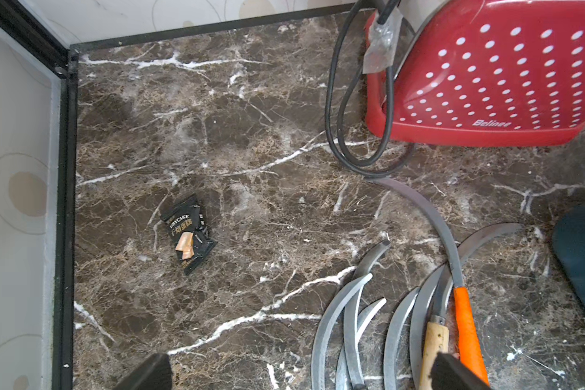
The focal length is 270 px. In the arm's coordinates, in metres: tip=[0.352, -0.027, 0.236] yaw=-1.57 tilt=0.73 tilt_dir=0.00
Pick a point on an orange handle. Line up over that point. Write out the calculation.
Orange handle: at (469, 347)
Where the gripper would land: (303, 316)
Offset right in the image: about 0.186 m
Offset up in the image: about -0.030 m
Image right, in the arm's axes = (cos(yaw), sin(yaw)) = (cos(-1.57), sin(-1.57)) = (0.001, -1.000)
Image up, in the arm's axes = (-sin(yaw), cos(yaw)) = (1.000, 0.001)
Move = offset right * image right + offset up * image up = 0.186 * (0.001, -1.000) + (-0.030) * (1.000, 0.001) = (-0.030, -0.186) m
Goal = tip + move = (0.352, -0.027) + (-0.030, -0.186) = (0.322, -0.213) m
Distance to move = sqrt((-0.030)^2 + (-0.186)^2) = 0.188 m
Lined up to begin with (within 0.02 m)? 0.188 >= 0.02, so no
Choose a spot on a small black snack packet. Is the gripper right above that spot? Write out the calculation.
Small black snack packet: at (193, 245)
Where the gripper would land: (303, 316)
Offset right in the image: about -0.130 m
Offset up in the image: about 0.077 m
Image right, in the arm's axes = (cos(yaw), sin(yaw)) = (cos(-1.57), sin(-1.57)) = (0.001, -1.000)
Image up, in the arm's axes = (-sin(yaw), cos(yaw)) = (1.000, 0.001)
Move = offset right * image right + offset up * image up = -0.130 * (0.001, -1.000) + 0.077 * (1.000, 0.001) = (0.077, 0.130) m
Goal = tip + move = (0.352, -0.027) + (0.077, 0.130) = (0.429, 0.103) m
Distance to move = sqrt(0.077^2 + 0.130^2) = 0.151 m
Lined up (within 0.02 m)? 0.151 >= 0.02, so no
